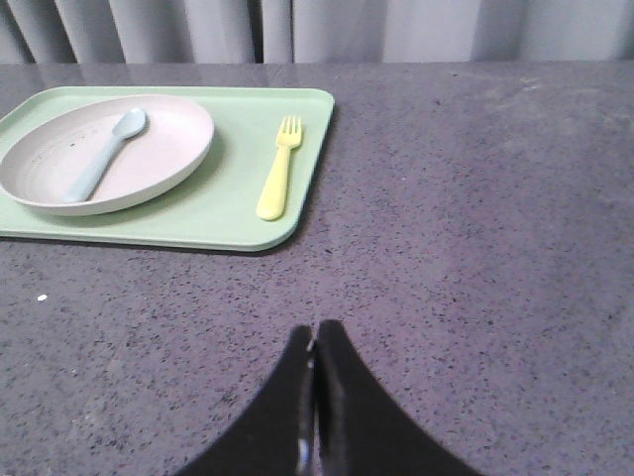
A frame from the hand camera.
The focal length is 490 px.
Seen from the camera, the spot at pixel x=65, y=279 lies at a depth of 14.5 inches.
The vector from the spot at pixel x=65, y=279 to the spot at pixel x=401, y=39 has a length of 19.1 inches.
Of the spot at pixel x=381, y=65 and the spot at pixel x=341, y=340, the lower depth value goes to the spot at pixel x=341, y=340.
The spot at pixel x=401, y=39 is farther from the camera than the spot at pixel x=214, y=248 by 10.1 inches.
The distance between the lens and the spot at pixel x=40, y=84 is 25.8 inches.
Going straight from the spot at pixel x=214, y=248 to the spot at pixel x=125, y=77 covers 15.6 inches.
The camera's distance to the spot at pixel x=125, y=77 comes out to 25.8 inches.
